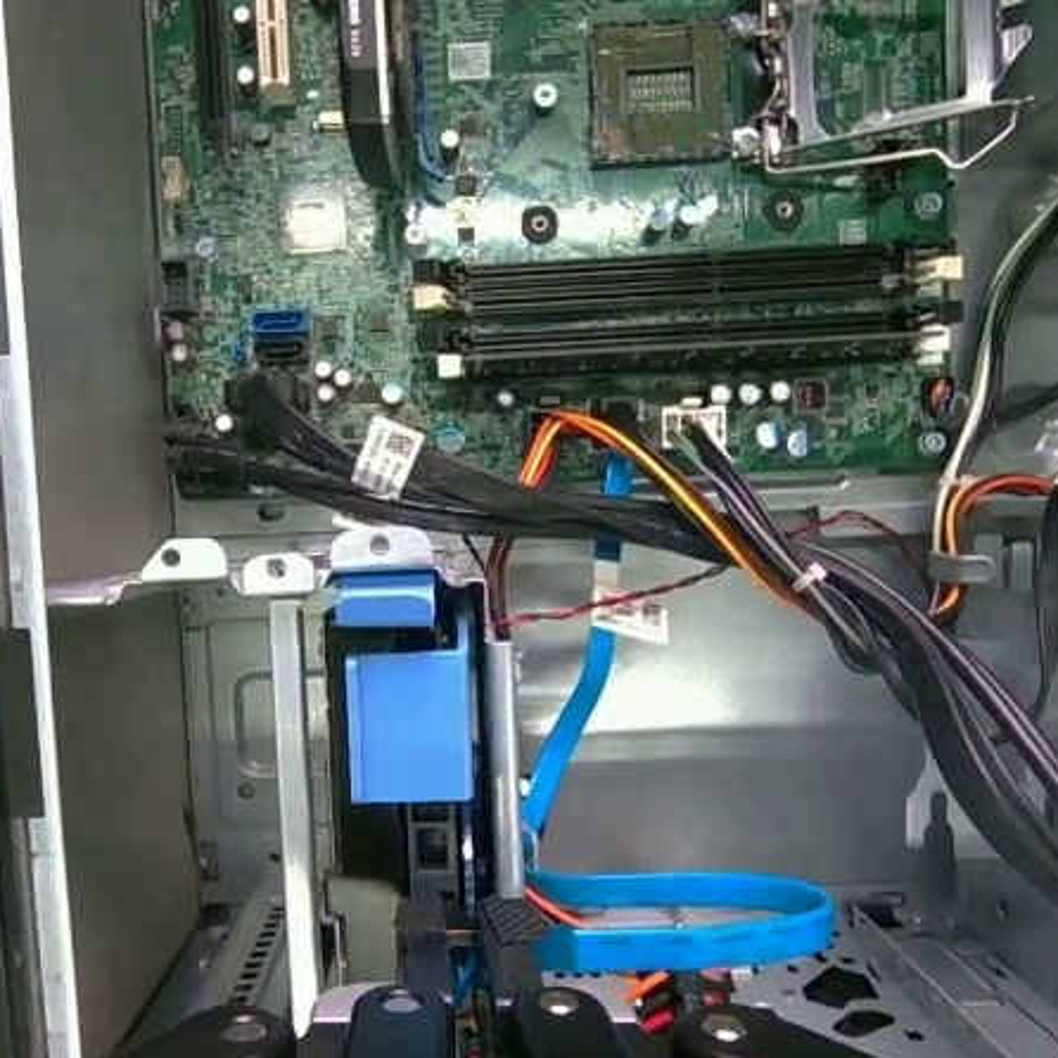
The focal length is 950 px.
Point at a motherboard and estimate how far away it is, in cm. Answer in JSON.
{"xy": [459, 214], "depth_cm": 29.7}
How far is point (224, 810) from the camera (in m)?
0.325
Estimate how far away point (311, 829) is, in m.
0.171
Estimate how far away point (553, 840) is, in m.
0.327
